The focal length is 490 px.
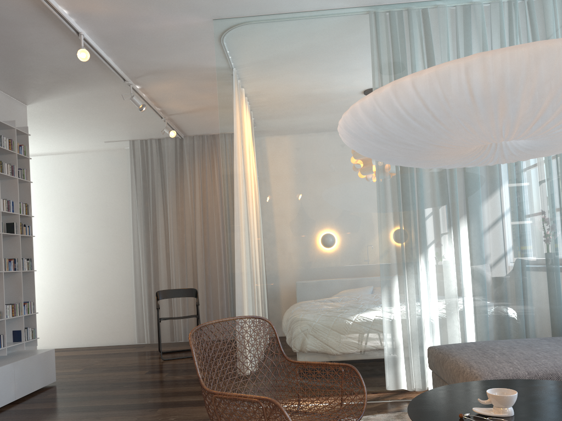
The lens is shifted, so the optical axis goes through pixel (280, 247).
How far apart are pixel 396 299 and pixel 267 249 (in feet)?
3.16

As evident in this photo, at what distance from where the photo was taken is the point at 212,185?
6.45 meters

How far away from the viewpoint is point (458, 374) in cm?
250

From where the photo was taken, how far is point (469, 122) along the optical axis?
1815mm

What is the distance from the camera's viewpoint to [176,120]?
582cm

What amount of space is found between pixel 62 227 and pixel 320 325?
4.93 metres

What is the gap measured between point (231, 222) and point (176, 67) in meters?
1.75

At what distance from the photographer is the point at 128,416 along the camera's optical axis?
3379 millimetres

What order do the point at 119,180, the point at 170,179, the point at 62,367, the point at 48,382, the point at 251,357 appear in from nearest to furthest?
1. the point at 251,357
2. the point at 48,382
3. the point at 62,367
4. the point at 170,179
5. the point at 119,180

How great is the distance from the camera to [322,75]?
345cm

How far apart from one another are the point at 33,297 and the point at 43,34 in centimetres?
232

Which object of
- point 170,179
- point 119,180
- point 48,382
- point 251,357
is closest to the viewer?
point 251,357

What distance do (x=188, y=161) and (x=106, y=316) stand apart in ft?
8.10

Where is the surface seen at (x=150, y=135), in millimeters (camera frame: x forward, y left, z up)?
(6355, 1707, 1466)

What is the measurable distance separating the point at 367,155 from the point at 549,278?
1.78m

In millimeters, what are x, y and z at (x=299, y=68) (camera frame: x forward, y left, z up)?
(3459, -135, 1275)

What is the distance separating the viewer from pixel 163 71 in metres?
4.36

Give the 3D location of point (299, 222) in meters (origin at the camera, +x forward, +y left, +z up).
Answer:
(3.42, -0.13, 0.17)

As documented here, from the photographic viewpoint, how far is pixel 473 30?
11.2 feet

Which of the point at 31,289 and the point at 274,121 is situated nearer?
the point at 274,121

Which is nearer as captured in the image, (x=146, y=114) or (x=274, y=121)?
(x=274, y=121)

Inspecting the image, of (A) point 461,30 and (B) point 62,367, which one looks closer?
(A) point 461,30

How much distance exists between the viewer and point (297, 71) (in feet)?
11.3
